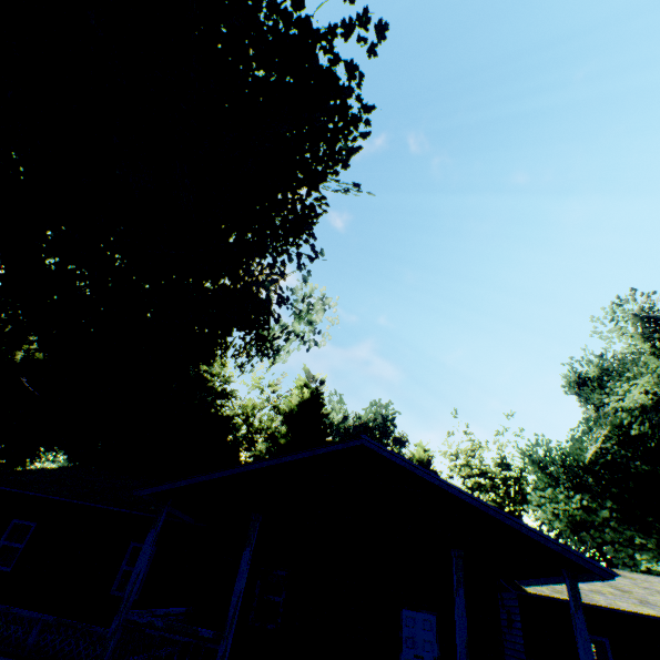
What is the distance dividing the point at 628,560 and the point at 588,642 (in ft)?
93.9

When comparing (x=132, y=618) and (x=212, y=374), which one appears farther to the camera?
(x=212, y=374)

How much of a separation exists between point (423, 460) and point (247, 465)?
51.8 m

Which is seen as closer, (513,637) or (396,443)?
(513,637)

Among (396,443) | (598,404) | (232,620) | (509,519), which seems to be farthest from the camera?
(396,443)

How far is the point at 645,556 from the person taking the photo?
26124 mm

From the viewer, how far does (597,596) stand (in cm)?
1406

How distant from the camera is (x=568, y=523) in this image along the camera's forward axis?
105 feet

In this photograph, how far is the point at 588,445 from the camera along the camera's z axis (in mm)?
30016

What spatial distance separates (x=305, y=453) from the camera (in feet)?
30.9

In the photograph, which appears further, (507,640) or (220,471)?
(507,640)

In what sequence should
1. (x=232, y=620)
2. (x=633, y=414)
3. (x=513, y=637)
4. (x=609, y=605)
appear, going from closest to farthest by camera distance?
(x=232, y=620)
(x=609, y=605)
(x=513, y=637)
(x=633, y=414)

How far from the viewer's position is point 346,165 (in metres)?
15.9

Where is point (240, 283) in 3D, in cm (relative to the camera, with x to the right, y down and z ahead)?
(-755, -382, 2917)

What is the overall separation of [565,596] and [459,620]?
29.8ft

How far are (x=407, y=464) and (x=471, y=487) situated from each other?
48065 mm

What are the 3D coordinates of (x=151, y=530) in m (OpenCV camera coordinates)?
(-4.55, 5.08, 8.76)

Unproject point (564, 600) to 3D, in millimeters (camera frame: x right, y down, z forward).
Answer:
(8626, 10058, 13295)

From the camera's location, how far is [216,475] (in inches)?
357

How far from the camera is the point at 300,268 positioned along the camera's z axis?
17883 millimetres

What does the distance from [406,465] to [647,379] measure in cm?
2548

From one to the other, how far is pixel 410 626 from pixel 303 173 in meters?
18.4

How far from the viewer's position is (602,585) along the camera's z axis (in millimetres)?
15731
